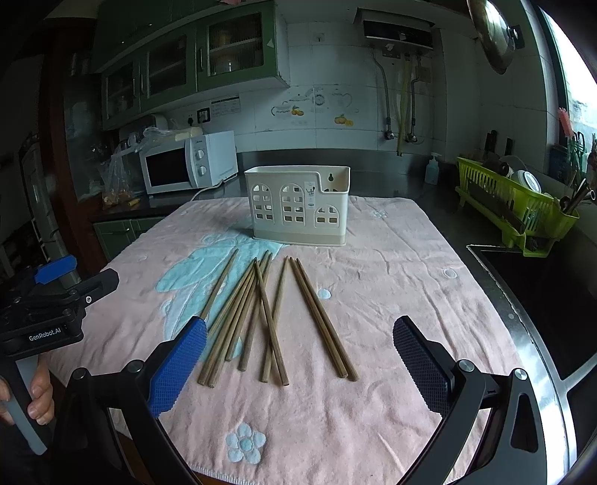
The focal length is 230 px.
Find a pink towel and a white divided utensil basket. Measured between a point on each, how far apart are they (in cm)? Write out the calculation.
Pink towel: pixel (324, 428), depth ≈ 16.4 cm
White divided utensil basket: pixel (299, 204), depth ≈ 41.0 cm
Gap in the image plane ≈ 24.9 cm
Depth gap = 41.0 − 16.4 = 24.6 cm
Total distance = √(gap in the image plane² + depth gap²) = √(24.9² + 24.6²) = 35.0 cm
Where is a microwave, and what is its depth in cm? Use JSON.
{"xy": [196, 162], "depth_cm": 88.1}
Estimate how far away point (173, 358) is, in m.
0.07
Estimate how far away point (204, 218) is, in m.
0.60
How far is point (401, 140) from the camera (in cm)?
102.6
